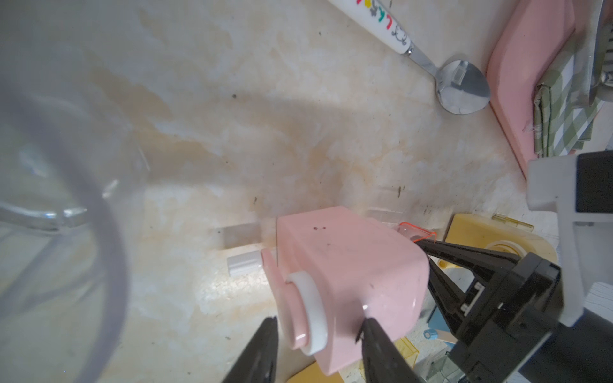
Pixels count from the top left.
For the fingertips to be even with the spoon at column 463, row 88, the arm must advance 13.3cm.
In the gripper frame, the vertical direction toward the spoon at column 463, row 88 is up.
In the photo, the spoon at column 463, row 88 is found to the right of the gripper.
